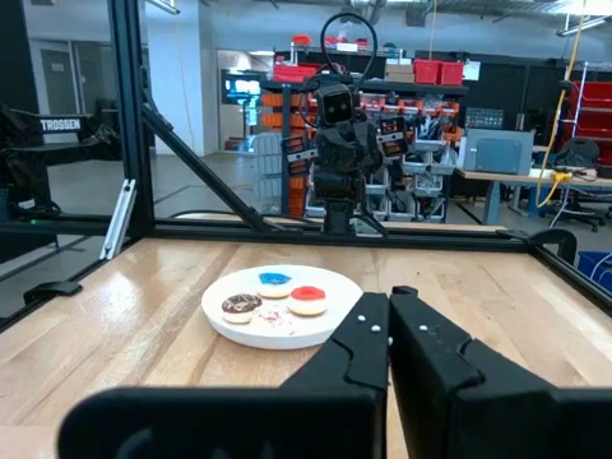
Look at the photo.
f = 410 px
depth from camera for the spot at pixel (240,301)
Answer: The camera is 50.0cm from the spot at pixel (240,301).
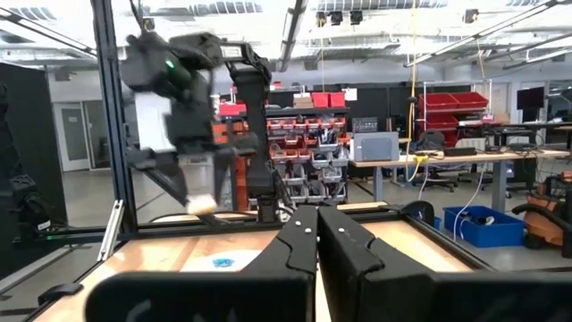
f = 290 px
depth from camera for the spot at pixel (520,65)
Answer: The camera is 462.8cm from the spot at pixel (520,65).
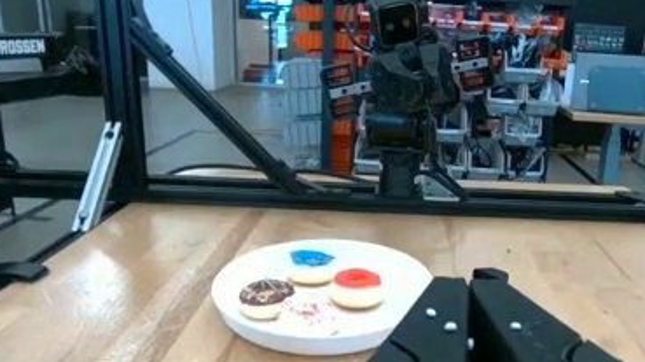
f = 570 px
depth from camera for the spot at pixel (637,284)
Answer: The camera is 52.7cm from the spot at pixel (637,284).
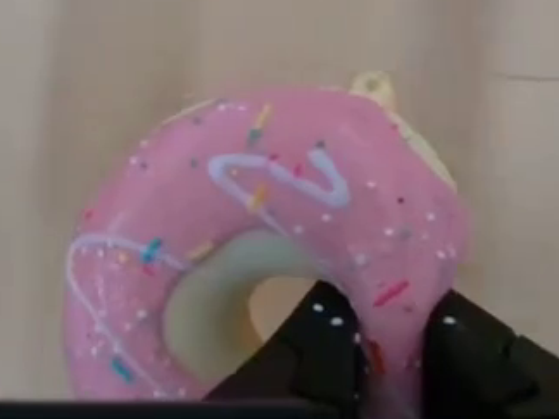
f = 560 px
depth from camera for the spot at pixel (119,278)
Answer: The camera is 9.7cm from the spot at pixel (119,278).
